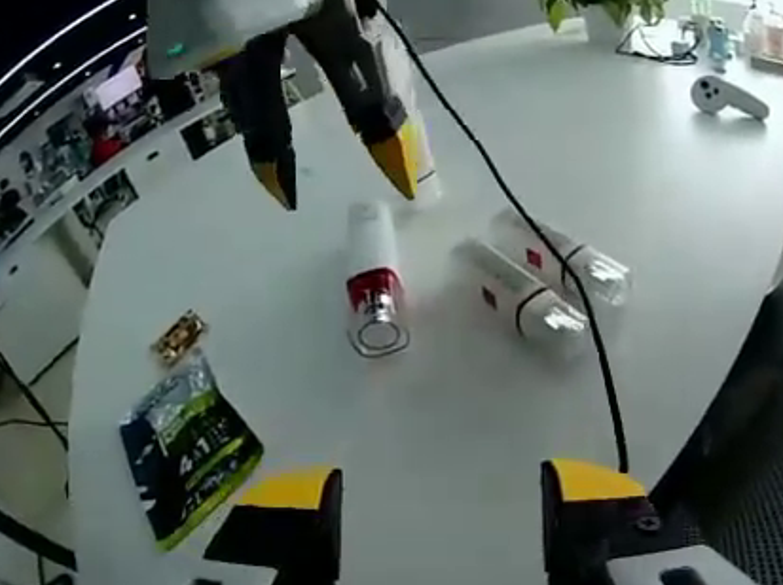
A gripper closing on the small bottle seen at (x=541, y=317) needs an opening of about 1.3 in.
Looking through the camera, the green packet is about 9.4 in away.
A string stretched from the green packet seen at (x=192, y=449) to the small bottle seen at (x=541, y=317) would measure 10.4 in.
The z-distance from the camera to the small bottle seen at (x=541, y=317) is 9.4 in.
